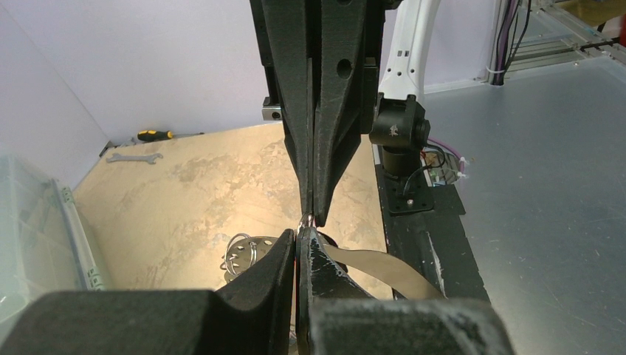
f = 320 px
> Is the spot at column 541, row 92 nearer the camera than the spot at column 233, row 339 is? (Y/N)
N.
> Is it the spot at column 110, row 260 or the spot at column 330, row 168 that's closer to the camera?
spot at column 330, row 168
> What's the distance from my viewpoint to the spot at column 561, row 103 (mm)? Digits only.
618
